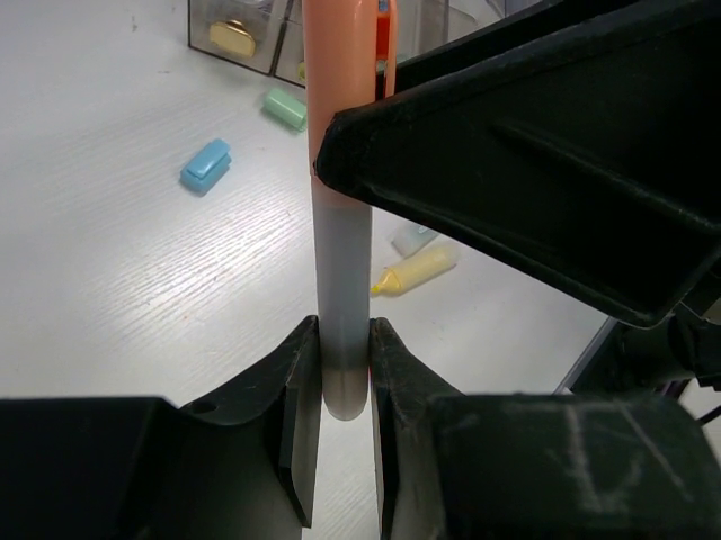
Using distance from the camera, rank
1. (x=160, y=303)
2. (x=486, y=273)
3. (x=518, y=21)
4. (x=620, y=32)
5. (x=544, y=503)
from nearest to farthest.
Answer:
(x=544, y=503), (x=620, y=32), (x=518, y=21), (x=160, y=303), (x=486, y=273)

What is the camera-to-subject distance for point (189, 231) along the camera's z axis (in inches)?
13.62

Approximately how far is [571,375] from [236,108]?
41.5 centimetres

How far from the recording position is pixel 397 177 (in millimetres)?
87

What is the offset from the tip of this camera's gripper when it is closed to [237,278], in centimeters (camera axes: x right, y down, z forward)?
(-9.4, -1.5, 19.8)

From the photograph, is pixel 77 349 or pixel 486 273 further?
pixel 486 273

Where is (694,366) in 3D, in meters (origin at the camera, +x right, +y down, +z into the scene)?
(0.283, 0.077, 0.373)

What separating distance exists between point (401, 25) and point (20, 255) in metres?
0.460

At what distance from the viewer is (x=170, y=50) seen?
0.394 m

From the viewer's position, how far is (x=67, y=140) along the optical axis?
33.4 centimetres

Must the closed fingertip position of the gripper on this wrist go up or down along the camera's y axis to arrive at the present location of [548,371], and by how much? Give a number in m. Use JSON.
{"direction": "down", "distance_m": 0.078}

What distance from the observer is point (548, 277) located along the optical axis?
0.093 metres

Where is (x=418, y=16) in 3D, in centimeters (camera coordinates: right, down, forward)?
(6.8, -32.2, 54.0)

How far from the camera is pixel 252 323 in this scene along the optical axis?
34.0cm

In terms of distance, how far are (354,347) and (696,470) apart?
9.2 centimetres

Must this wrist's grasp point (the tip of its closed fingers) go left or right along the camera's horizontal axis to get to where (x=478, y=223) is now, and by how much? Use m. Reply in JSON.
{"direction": "right", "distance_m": 0.030}

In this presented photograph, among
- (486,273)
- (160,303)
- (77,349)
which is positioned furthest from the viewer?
(486,273)

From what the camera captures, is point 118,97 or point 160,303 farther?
point 118,97

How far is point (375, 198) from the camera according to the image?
89 millimetres

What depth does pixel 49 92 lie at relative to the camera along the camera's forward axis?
34.1 centimetres

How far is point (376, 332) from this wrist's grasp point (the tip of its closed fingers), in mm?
28

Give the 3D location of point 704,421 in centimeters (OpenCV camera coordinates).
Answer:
(37.7, 16.1, 48.3)

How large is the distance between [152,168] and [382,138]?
1.067 feet

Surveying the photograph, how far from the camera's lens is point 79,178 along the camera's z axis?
328 millimetres

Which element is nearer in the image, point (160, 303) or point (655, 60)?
point (655, 60)

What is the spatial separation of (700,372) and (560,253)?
375 millimetres

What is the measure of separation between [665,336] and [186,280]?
42.9 cm
